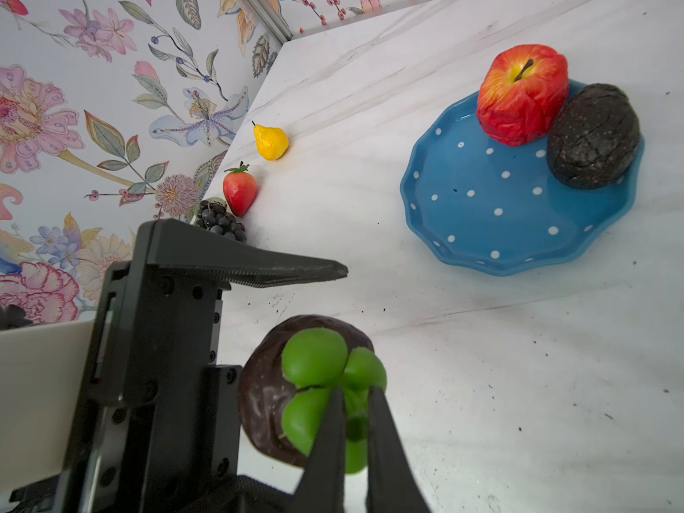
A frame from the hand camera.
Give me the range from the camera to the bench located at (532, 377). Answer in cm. 22.0 cm
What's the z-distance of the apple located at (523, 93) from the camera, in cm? 21.9 cm
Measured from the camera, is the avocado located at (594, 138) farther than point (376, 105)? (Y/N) N
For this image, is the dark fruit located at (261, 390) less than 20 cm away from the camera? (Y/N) Y
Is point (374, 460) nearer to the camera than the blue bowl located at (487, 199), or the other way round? point (374, 460)
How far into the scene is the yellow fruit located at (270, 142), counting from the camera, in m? 0.478 m
